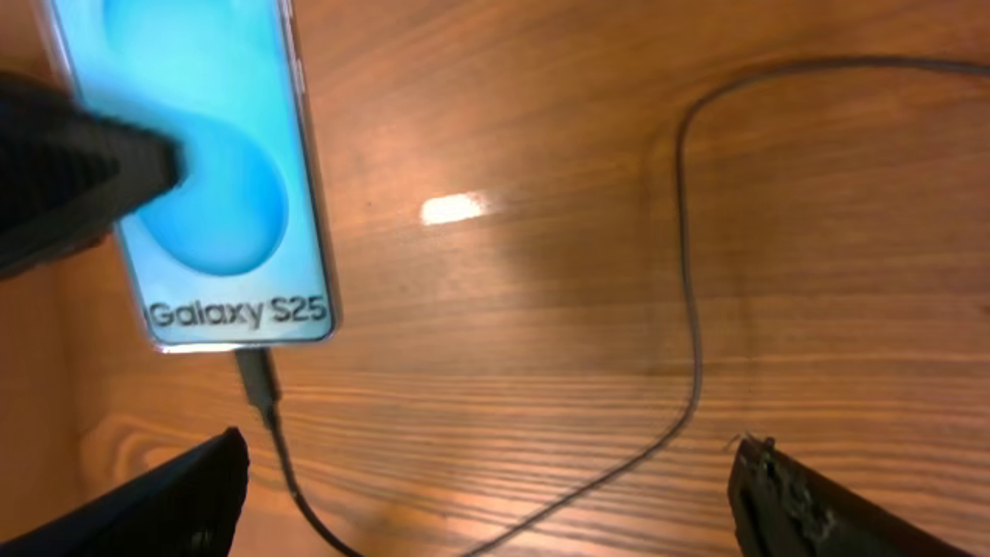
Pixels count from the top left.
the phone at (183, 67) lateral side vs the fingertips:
Left
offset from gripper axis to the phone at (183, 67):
Left by 0.091 meters, up by 0.067 meters
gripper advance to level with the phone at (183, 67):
0.086 meters
